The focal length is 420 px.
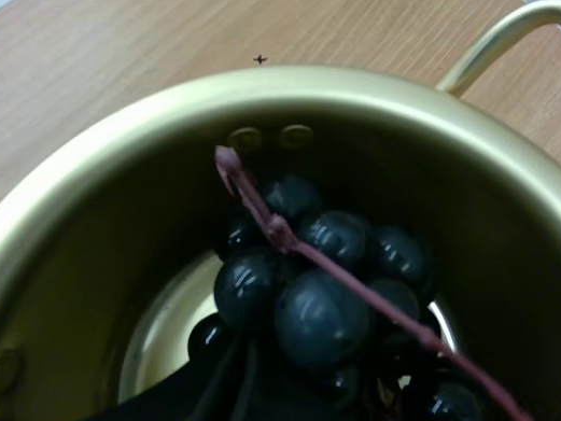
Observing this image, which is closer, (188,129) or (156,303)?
(188,129)

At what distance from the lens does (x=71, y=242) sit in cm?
10.1

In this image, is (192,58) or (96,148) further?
(192,58)

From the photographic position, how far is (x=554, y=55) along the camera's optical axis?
0.19 m

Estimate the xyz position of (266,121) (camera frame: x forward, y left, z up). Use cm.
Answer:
(10.6, 0.3, 2.2)

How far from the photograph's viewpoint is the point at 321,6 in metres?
0.20

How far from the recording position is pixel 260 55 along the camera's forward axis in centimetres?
18.8

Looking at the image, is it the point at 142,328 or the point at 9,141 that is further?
the point at 9,141

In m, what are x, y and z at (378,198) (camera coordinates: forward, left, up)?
(0.124, -0.029, 0.004)

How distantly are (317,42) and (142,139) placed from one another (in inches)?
4.73

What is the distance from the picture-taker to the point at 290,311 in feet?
0.31

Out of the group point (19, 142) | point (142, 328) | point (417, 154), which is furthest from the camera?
point (19, 142)

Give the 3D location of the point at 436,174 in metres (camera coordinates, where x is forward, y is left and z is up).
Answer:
(0.109, -0.041, 0.009)

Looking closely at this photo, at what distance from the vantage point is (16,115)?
6.99 inches

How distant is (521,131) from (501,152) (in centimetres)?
9.9

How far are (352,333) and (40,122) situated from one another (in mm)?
157

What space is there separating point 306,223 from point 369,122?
30 millimetres

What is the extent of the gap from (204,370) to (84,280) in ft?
0.16

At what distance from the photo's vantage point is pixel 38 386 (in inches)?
4.12

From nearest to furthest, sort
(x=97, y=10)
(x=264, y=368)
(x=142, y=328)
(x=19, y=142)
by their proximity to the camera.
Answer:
(x=264, y=368) < (x=142, y=328) < (x=19, y=142) < (x=97, y=10)

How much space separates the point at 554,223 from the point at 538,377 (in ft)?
0.15

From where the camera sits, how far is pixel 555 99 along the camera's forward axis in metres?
0.18

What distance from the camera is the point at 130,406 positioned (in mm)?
66
